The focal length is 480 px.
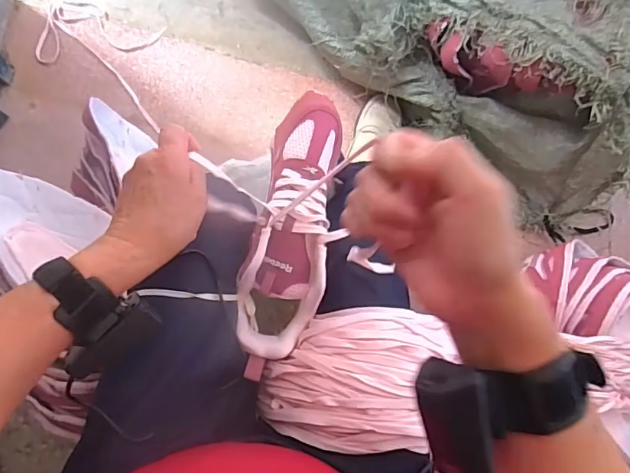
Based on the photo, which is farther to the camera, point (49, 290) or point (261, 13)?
point (261, 13)

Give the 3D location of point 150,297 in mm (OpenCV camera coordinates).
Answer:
(-152, 56, 437)

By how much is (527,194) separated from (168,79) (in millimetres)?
749

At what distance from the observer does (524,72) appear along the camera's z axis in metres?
0.759

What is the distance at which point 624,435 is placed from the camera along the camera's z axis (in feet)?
2.923

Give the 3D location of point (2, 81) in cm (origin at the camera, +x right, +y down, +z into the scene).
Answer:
(-59.8, -29.6, 89.5)

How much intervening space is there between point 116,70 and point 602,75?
838 mm

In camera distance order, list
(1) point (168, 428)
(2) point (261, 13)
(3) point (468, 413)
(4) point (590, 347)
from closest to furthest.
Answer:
1. (3) point (468, 413)
2. (1) point (168, 428)
3. (4) point (590, 347)
4. (2) point (261, 13)

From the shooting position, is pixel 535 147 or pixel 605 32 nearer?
pixel 605 32

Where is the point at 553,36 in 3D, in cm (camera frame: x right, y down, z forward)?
(35.5, -29.9, 74.3)

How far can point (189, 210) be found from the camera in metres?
0.357

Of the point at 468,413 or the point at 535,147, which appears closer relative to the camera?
the point at 468,413

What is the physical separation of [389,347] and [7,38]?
3.132ft

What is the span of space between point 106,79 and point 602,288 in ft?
3.206

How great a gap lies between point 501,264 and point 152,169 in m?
0.247

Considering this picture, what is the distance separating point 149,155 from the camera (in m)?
0.355

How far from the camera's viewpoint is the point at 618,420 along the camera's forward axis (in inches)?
36.26

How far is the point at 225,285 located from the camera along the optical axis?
1.506 ft

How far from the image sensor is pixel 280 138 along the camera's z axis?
505 mm

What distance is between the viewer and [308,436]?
46.1cm

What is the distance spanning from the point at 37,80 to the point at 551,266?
101.8cm

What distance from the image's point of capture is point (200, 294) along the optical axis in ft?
1.482

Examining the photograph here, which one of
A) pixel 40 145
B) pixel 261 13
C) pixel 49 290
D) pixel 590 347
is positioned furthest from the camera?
pixel 261 13
